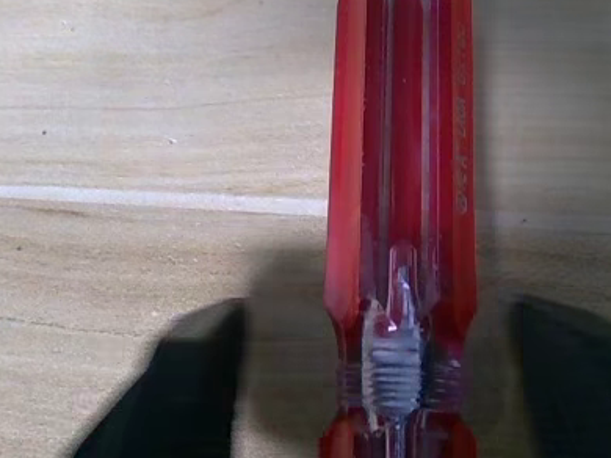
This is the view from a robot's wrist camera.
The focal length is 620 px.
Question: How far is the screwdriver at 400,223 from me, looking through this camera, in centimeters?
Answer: roughly 9.4 cm

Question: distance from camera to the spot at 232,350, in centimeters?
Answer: roughly 10.0 cm

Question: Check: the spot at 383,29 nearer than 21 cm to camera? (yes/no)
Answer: yes

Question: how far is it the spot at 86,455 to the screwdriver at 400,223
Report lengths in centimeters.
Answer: roughly 5.4 cm

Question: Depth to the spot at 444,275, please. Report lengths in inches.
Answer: roughly 3.7 in

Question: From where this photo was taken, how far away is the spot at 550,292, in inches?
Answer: roughly 4.2 in

